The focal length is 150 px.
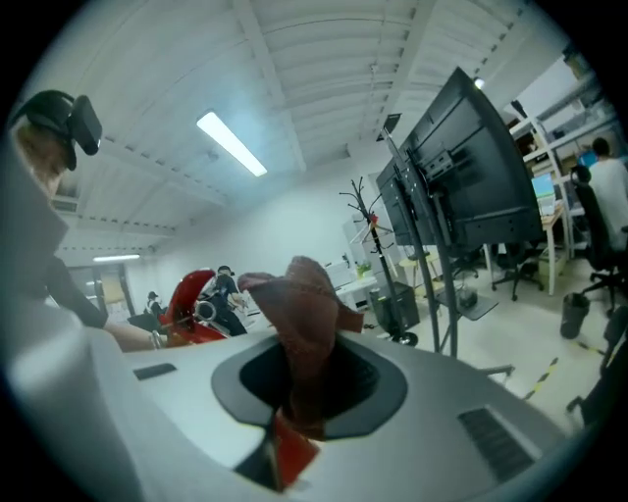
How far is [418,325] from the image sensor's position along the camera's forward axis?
1.374 m

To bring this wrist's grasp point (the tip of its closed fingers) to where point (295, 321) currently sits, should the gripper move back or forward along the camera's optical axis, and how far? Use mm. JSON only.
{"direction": "back", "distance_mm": 28}

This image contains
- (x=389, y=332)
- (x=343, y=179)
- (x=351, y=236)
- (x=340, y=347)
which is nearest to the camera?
(x=340, y=347)

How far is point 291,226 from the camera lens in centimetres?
255.9

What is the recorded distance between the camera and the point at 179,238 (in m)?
2.862

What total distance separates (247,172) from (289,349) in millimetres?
2835

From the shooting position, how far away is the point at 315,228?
2511 mm

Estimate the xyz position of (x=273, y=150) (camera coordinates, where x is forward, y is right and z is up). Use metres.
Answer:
(1.996, -0.614, 1.515)

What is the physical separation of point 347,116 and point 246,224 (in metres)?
2.482

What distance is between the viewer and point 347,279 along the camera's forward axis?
1.565m

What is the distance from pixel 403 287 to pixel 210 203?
364.6 centimetres

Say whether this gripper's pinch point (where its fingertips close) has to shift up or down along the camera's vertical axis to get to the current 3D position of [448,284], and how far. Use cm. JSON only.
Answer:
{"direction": "down", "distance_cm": 13.3}

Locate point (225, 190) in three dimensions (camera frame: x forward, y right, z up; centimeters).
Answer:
(251.0, -169.7, 112.5)

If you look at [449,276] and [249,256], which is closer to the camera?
[449,276]

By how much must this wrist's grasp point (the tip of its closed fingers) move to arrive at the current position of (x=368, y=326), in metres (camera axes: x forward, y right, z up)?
(1.644, 0.729, -0.958)

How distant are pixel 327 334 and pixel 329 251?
241.0cm

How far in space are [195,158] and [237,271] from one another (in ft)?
6.645

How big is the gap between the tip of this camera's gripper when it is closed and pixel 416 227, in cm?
97.3

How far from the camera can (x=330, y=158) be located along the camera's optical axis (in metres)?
2.531

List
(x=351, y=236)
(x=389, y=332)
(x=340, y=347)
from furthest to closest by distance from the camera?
(x=351, y=236)
(x=389, y=332)
(x=340, y=347)

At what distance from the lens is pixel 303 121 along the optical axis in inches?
63.94

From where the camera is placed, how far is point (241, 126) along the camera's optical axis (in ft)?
4.552

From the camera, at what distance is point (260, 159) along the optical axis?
2.091m

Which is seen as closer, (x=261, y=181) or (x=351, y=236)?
(x=351, y=236)

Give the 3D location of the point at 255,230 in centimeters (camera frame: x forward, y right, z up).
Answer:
(263.4, -106.8, 33.5)

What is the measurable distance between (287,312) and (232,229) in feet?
10.115

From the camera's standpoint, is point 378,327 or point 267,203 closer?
point 378,327
